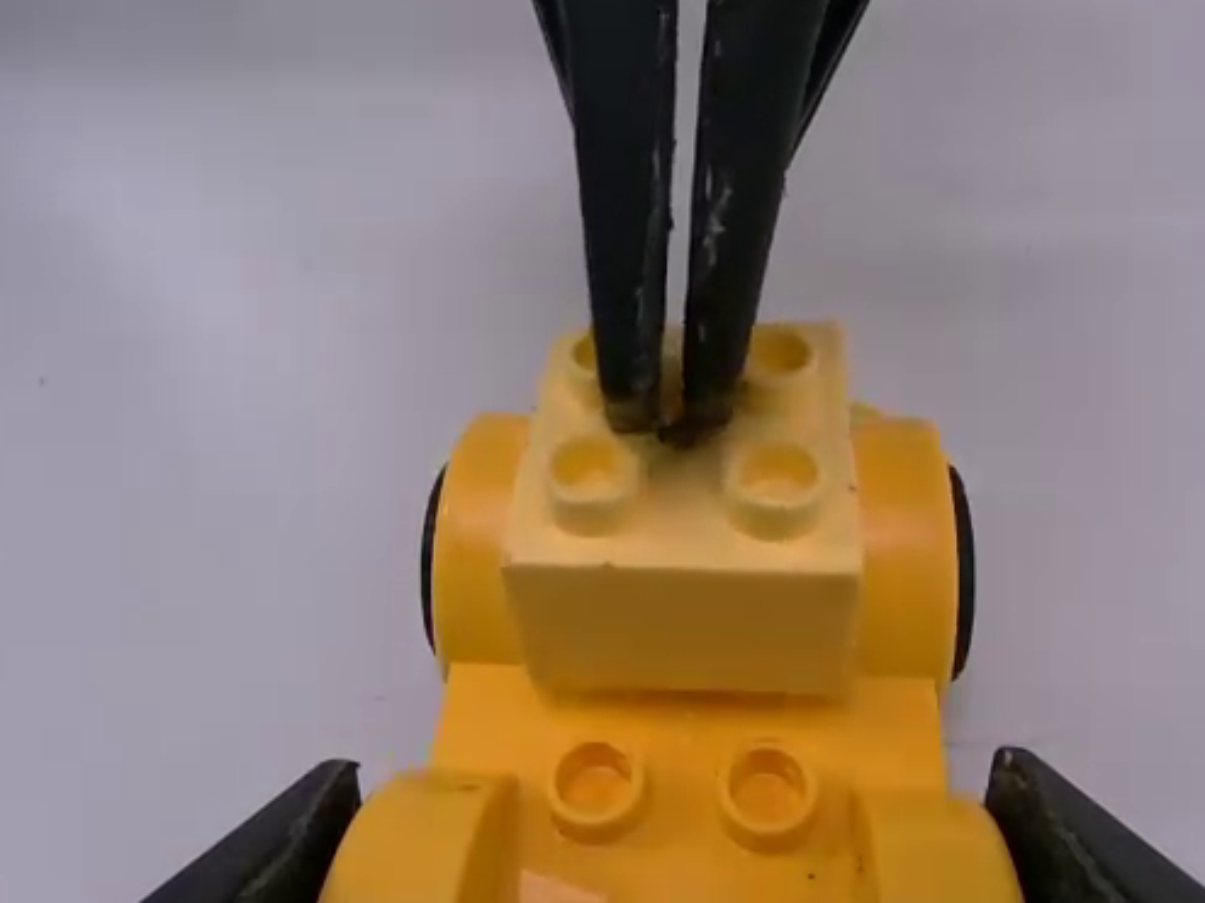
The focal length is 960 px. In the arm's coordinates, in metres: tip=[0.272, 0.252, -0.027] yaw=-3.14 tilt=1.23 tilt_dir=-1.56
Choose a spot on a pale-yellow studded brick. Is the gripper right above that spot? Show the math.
Pale-yellow studded brick: at (685, 626)
Spot straight below the gripper: (677, 811)
Offset right in the image ≈ 0.001 m
Offset up in the image ≈ 0.008 m
Image right, in the arm's axes = (cos(yaw), sin(yaw)) = (cos(-3.14), sin(-3.14)) = (-1.000, -0.002)
Image up, in the arm's axes = (-sin(yaw), cos(yaw)) = (0.002, -1.000)
Move = offset right × image right + offset up × image up = 0.001 × (-1.000, -0.002) + 0.008 × (0.002, -1.000) = (-0.001, -0.008) m
New position = tip + move = (0.272, 0.252) + (-0.001, -0.008) = (0.271, 0.244) m
Length of the move = √((-0.001)² + (-0.008)²) = 0.008 m
Lined up (within 0.02 m)? 0.008 < 0.02, so yes
